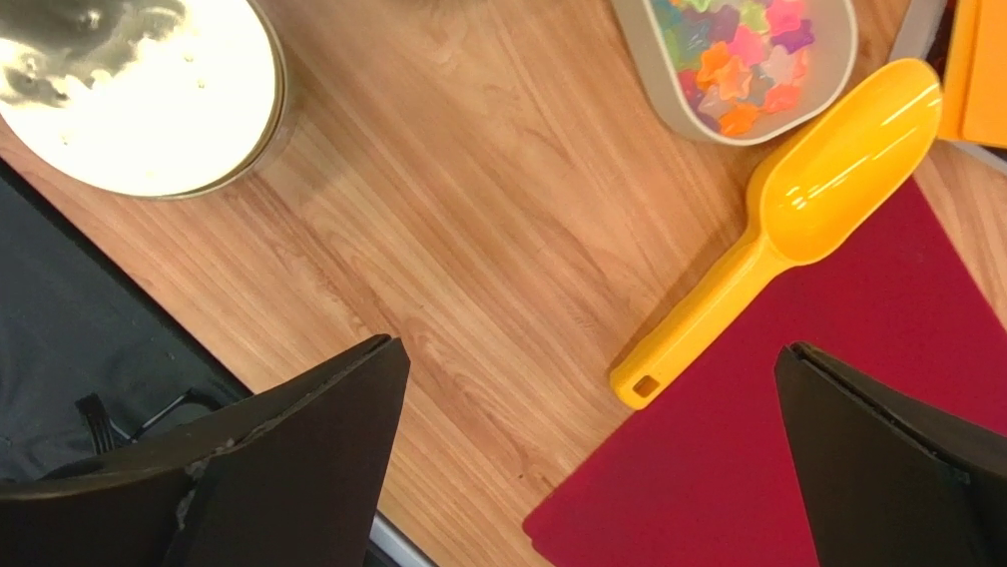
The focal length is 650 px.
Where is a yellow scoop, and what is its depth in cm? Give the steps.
Location: (837, 168)
Endpoints: (631, 351), (938, 84)
Size in the image = sqrt((938 - 631)**2 + (351 - 84)**2) = 407 px
Real size ~ 20.9 cm
Distance = focal length * real size / size in the image = 650 * 20.9 / 407 = 33.4 cm
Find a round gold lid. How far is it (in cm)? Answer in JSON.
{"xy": [128, 48], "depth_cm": 20.5}
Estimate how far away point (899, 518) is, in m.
0.089
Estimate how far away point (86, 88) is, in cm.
20.4
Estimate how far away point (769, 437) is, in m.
0.402
